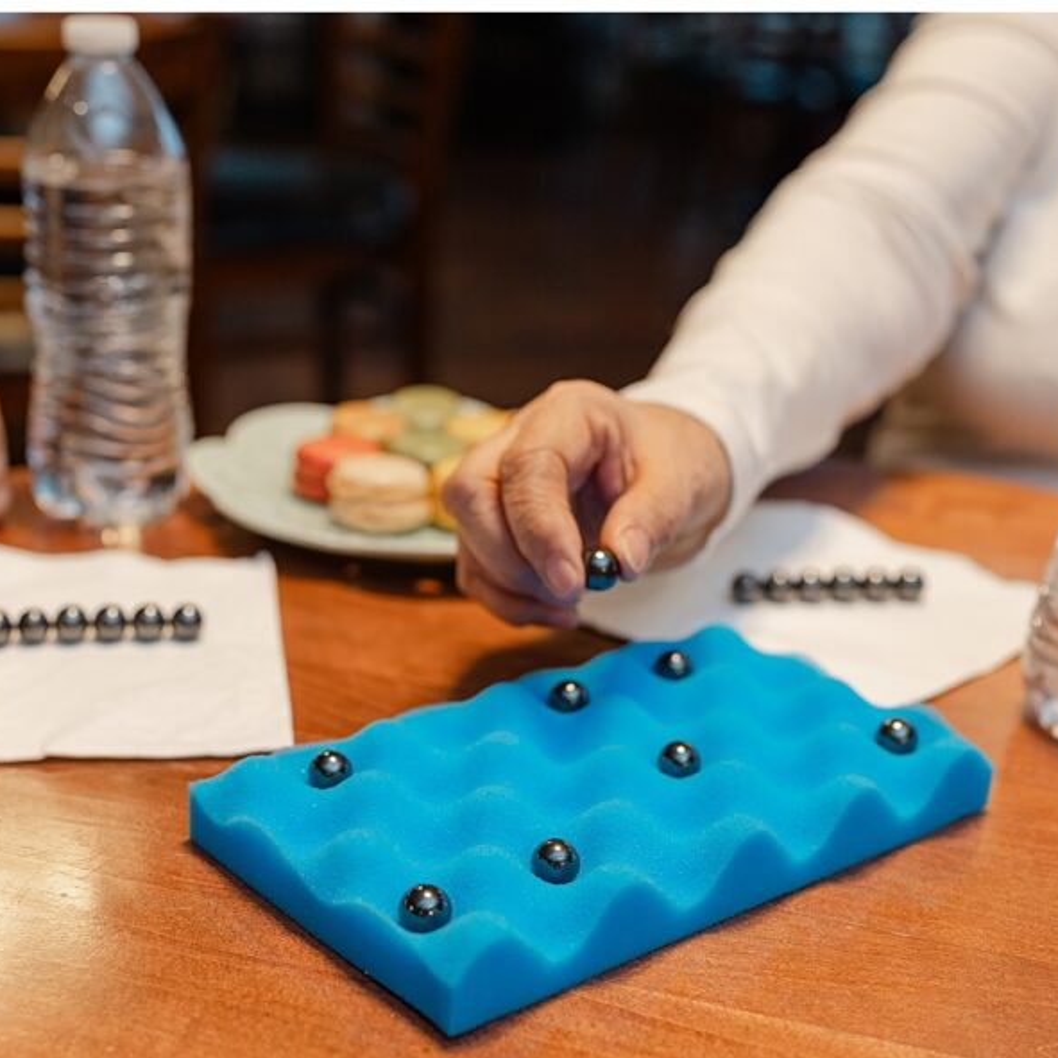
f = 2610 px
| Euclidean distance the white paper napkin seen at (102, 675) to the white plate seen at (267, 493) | 16.1 centimetres |
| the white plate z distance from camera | 100.5 centimetres |
